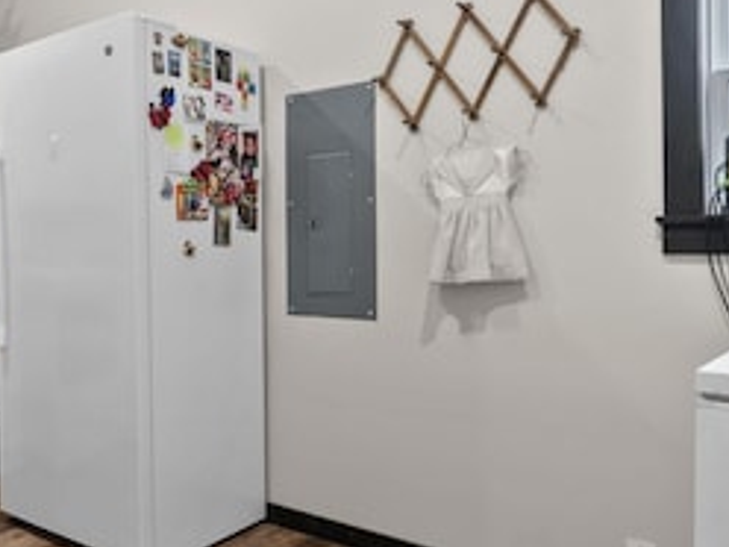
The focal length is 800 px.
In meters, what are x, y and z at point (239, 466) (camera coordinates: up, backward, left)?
(-0.70, -2.94, 0.48)

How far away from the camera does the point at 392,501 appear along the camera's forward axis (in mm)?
2831

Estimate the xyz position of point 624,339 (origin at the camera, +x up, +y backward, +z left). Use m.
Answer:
(-0.17, -2.45, -0.66)

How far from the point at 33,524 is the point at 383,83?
2.02 m

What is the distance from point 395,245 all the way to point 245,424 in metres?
0.86

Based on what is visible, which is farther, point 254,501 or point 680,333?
point 254,501

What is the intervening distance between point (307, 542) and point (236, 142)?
1459 millimetres

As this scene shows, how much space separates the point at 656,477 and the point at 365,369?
0.90 metres

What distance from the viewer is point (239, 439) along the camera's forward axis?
2938 millimetres

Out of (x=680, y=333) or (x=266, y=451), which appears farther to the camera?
(x=266, y=451)

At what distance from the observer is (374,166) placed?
2819 millimetres

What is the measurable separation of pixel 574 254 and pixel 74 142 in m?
1.59

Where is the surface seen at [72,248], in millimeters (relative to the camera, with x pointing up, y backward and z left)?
(84, -2618, 1012)

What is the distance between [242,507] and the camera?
9.75 ft

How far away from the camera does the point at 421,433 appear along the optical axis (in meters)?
2.77

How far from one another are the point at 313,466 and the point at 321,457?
55 millimetres

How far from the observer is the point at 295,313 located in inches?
119

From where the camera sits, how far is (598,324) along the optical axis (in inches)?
97.8

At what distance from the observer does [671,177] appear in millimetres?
2357

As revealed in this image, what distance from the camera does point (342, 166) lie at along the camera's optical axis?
2.89m
